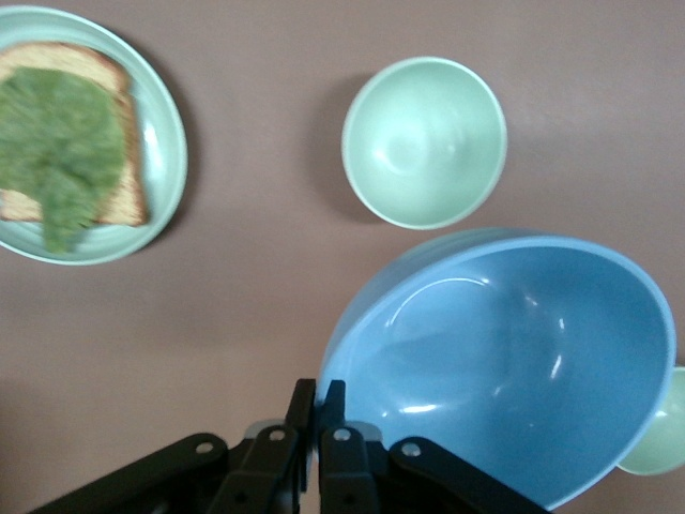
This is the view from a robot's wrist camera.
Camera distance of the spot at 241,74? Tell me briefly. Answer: The distance from the camera to the spot at 241,74 is 14.0 inches.
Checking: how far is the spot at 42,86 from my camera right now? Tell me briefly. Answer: The camera is separated from the spot at 42,86 by 12.3 inches.
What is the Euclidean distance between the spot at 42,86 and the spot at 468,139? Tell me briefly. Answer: The distance of the spot at 42,86 from the spot at 468,139 is about 13.5 inches.
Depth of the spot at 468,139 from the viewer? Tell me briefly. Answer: The distance from the camera to the spot at 468,139 is 14.4 inches.
